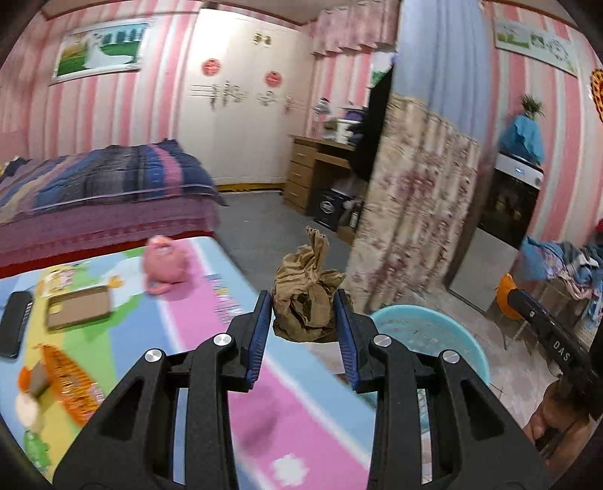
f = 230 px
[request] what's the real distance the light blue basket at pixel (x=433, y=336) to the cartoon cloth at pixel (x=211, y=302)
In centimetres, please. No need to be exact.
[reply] About 43 centimeters
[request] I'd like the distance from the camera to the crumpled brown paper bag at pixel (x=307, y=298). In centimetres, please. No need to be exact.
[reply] About 12 centimeters
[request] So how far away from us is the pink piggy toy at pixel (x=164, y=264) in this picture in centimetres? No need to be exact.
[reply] About 34 centimeters
